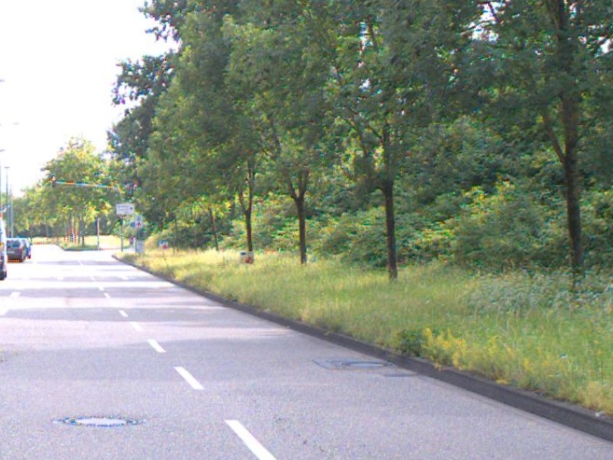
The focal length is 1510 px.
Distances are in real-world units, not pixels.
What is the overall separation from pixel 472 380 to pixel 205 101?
39.7 m

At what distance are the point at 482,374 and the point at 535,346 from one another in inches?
47.6

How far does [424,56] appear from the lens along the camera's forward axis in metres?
25.8

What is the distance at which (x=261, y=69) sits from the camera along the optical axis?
4015cm

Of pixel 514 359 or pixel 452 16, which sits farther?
pixel 452 16

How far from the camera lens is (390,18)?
27705 millimetres

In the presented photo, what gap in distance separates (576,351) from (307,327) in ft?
39.8

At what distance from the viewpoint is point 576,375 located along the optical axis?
1522 centimetres

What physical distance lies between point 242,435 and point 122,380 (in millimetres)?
5055

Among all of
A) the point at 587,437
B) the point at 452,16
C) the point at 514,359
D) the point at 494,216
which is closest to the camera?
the point at 587,437

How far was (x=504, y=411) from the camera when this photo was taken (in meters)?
14.9

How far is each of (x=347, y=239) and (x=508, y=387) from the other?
4410cm

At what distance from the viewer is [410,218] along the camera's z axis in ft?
165

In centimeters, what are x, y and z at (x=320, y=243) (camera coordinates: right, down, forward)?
(52, 55, 6215)

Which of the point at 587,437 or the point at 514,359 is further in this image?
the point at 514,359

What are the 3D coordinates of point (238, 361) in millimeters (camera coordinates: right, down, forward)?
(-932, 1717, 20647)

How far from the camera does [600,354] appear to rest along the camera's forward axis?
643 inches

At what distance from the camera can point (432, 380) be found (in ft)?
60.4

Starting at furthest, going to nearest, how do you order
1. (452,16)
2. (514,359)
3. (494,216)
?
1. (494,216)
2. (452,16)
3. (514,359)

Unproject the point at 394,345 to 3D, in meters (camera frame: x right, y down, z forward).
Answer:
(1.20, 1.55, 21.46)

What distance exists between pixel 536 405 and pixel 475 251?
23537mm

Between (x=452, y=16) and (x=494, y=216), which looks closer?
(x=452, y=16)

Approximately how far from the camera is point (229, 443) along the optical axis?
12.1 metres
